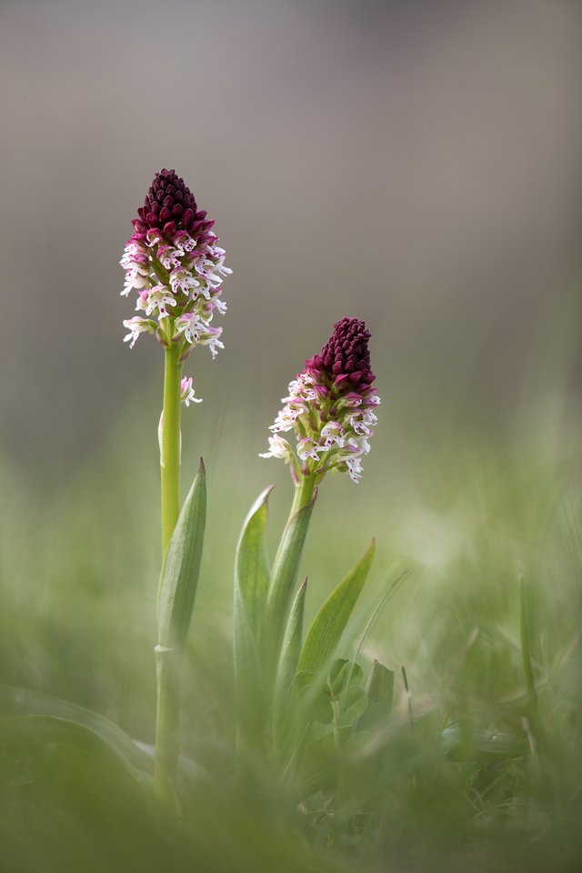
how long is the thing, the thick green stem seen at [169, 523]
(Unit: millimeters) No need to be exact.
88 millimetres or so.

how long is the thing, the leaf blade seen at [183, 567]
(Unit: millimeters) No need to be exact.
37 millimetres or so.

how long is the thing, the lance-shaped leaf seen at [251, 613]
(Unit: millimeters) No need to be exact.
50 millimetres or so.

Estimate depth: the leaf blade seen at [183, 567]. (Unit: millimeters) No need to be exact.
Approximately 192 millimetres.

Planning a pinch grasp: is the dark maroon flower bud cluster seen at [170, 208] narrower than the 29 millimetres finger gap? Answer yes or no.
Yes.

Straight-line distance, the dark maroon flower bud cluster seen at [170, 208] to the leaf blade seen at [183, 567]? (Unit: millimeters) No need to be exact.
Around 71 millimetres.

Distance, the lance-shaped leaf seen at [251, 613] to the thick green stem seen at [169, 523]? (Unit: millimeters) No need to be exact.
Roughly 25 millimetres.

